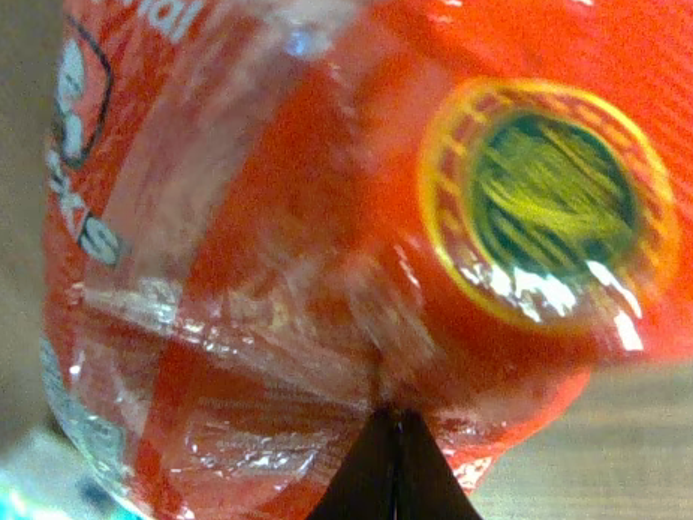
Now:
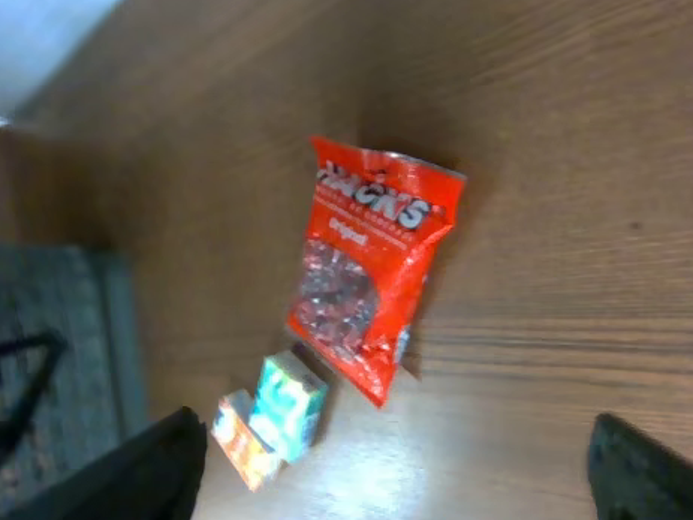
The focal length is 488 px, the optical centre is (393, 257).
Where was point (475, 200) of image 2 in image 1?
out of view
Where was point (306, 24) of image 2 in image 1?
out of view
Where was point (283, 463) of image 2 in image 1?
out of view
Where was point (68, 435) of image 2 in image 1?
out of view
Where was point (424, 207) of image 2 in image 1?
out of view
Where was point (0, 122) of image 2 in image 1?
out of view
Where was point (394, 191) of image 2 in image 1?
out of view
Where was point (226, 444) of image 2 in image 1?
out of view
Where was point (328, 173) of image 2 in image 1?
out of view
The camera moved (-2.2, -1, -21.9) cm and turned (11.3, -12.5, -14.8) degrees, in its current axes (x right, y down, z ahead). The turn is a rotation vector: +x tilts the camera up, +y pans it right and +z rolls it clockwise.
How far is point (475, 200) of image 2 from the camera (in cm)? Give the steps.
Same point in image 1: out of view, so can't triangulate
Depth: about 29.6 cm
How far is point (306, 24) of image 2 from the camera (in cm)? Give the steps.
Same point in image 1: out of view, so can't triangulate
Depth: about 36.9 cm
